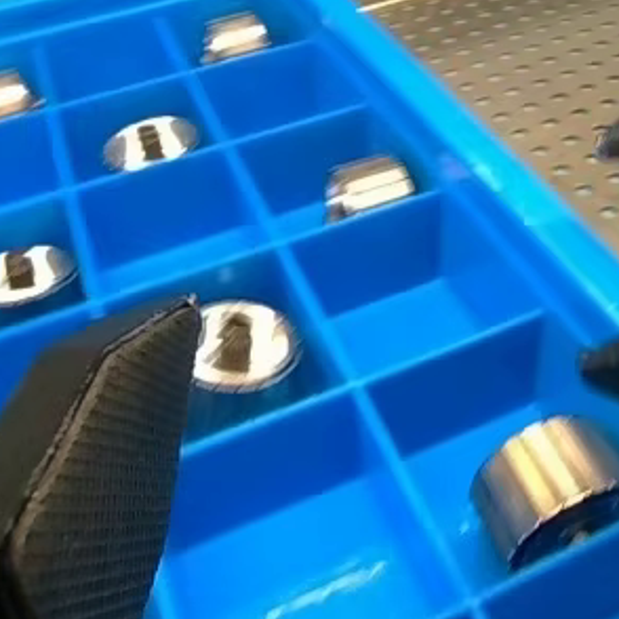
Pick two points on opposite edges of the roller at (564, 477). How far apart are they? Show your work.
Real span ≈ 3.3 cm
Edge pixels: (482, 520), (617, 450)
Span in the image = √((617 - 482)² + (520 - 450)²) = 152 px
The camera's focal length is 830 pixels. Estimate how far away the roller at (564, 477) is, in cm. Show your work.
Depth = focal length · real span / span in the image = 830 · 3.3 / 152 = 18.0 cm
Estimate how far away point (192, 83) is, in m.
0.304
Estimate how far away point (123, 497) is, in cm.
7.8
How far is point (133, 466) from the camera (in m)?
0.081
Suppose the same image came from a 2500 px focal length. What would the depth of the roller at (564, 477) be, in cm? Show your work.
Depth = focal length · real span / span in the image = 2500 · 3.3 / 152 = 54.3 cm
